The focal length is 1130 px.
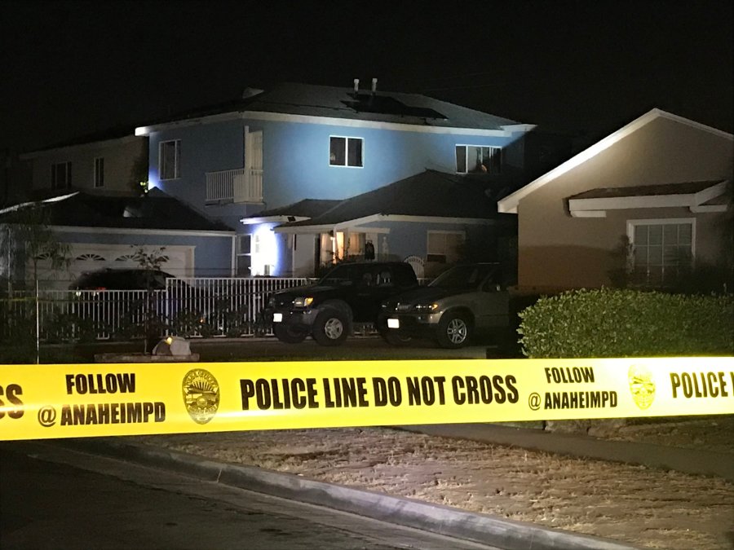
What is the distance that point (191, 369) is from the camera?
320 inches

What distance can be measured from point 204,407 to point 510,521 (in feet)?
7.86

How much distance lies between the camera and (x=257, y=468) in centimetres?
1070

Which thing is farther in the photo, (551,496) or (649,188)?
(649,188)

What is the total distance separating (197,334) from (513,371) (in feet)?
56.1

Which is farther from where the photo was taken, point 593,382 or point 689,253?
point 689,253

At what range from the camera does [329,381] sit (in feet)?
27.8

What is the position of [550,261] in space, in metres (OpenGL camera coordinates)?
(3.54, 0.27, -21.92)

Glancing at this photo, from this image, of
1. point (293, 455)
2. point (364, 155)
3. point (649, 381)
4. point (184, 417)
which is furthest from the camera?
point (364, 155)

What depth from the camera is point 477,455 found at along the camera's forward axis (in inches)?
442

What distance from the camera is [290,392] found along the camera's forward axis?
834 centimetres

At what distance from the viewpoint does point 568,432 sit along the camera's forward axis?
12742 mm

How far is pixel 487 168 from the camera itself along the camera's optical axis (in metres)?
37.0

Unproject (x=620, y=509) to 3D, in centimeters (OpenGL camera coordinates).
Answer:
(196, -182, -877)

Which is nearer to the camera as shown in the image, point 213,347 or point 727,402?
point 727,402

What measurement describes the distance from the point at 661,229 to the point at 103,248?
16.5 m

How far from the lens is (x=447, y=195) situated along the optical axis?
1332 inches

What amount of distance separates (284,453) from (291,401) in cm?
333

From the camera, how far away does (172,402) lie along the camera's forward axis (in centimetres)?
805

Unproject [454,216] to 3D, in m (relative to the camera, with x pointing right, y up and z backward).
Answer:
(2.48, 1.66, -32.06)

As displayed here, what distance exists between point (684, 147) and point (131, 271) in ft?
46.0

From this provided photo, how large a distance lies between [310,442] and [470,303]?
1055 cm

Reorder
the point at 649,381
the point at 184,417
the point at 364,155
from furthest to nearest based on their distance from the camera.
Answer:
the point at 364,155 > the point at 649,381 > the point at 184,417
